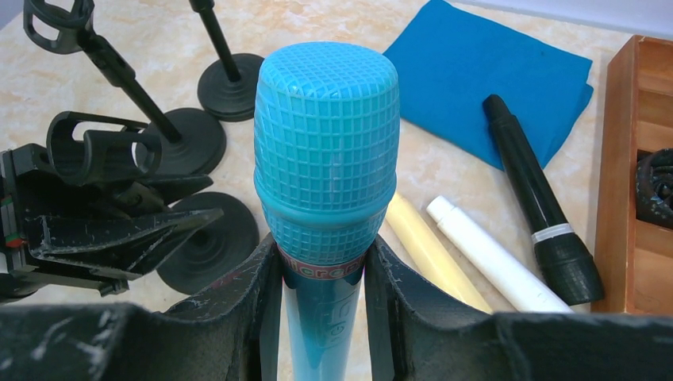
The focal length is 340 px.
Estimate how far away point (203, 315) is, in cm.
6.6
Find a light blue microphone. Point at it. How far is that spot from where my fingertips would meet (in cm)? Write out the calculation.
Where the fingertips would meet: pixel (327, 240), depth ≈ 14.9 cm
Light blue microphone: pixel (328, 90), depth ≈ 7.8 cm
Ahead = object depth - fingertip depth = 7.8 - 14.9 = -7.1 cm
Right of the fingertips ≈ 0.2 cm
Down from the fingertips ≈ -4.4 cm
Distance = √(ahead² + right² + down²) = √((-7.1)² + 0.2² + (-4.4)²) = 8.4 cm
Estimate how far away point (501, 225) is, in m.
0.366
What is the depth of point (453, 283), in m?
0.311
